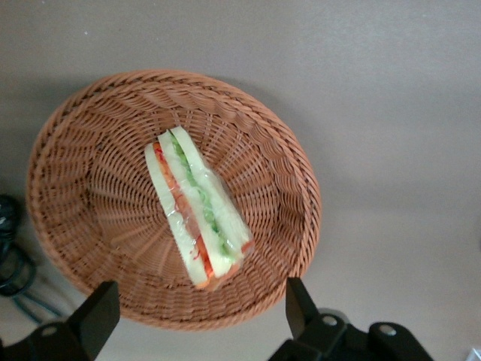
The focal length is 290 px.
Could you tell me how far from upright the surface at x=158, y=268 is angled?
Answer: 87 deg.
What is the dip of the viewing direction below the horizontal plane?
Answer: 67 deg.
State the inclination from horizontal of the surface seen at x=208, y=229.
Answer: 53 deg.
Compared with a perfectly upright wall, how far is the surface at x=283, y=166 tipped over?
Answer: 27 deg.
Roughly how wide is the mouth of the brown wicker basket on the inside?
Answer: 27 centimetres.
